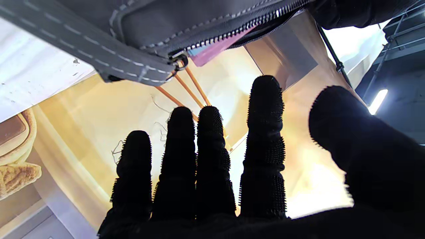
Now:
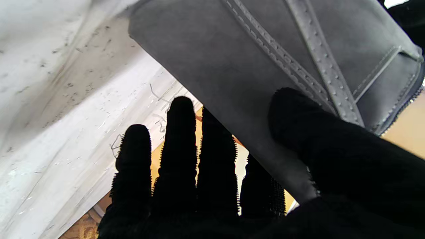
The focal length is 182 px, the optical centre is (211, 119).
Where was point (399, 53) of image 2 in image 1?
moved
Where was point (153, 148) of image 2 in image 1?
[65, 84]
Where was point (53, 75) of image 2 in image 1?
out of view
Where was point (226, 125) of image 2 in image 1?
moved
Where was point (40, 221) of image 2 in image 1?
out of view
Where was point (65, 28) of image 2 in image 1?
out of view
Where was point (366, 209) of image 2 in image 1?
on the gripper
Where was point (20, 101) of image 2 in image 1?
out of view
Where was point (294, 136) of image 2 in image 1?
on the gripper
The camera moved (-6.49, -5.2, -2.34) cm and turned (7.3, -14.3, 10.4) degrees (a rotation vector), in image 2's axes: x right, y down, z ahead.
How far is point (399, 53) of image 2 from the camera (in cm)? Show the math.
Match in image 1: it moved, so can't triangulate
Depth ≈ 9.0 cm
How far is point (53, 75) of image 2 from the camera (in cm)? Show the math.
Match in image 1: out of view, so can't triangulate
Depth ≈ 11.6 cm
